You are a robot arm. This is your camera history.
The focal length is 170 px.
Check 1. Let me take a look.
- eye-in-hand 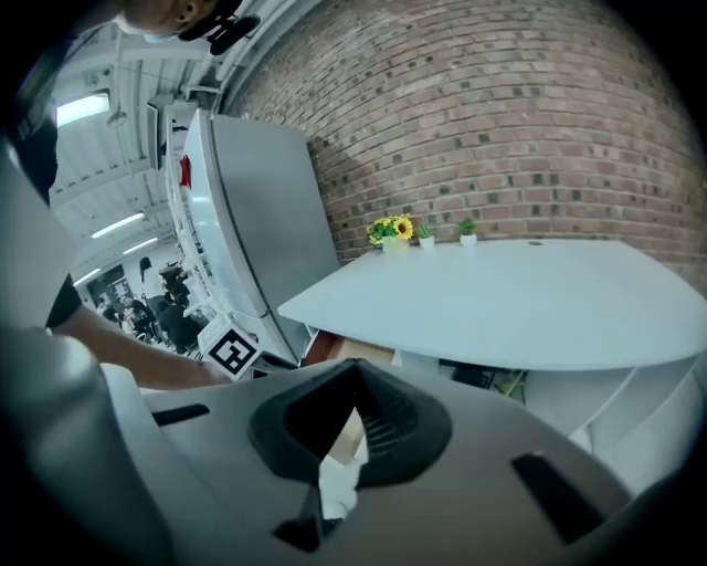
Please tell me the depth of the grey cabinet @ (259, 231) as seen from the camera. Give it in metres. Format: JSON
{"answer_m": 0.567}
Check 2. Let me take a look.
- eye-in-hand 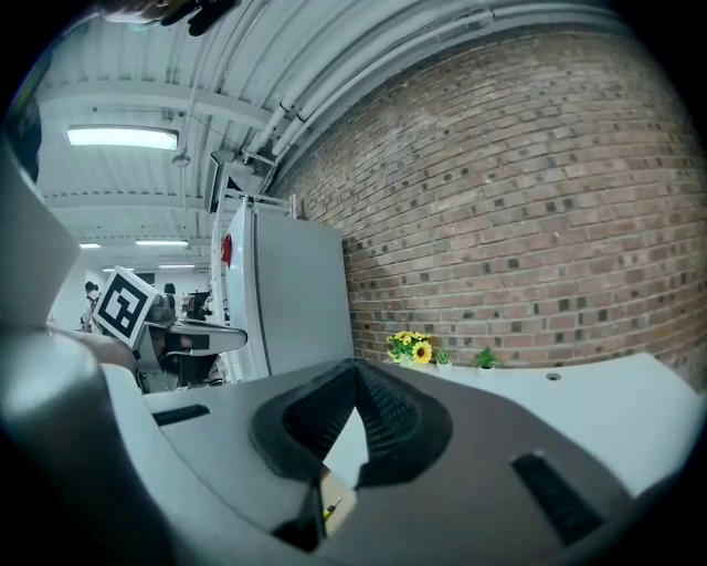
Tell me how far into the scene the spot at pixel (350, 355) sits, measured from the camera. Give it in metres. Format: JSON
{"answer_m": 0.892}
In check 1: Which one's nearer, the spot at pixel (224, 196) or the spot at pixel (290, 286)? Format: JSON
{"answer": "spot at pixel (224, 196)"}
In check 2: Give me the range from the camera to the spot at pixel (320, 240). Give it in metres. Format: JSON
{"answer_m": 0.827}
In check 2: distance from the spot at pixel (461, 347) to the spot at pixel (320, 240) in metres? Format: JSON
{"answer_m": 0.819}
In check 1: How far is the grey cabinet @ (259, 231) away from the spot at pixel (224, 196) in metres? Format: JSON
{"answer_m": 0.180}
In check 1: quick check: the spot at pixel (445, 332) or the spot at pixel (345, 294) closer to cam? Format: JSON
{"answer": "spot at pixel (445, 332)"}
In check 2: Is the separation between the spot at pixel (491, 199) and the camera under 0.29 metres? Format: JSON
{"answer": false}
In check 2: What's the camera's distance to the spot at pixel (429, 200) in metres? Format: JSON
{"answer_m": 0.664}
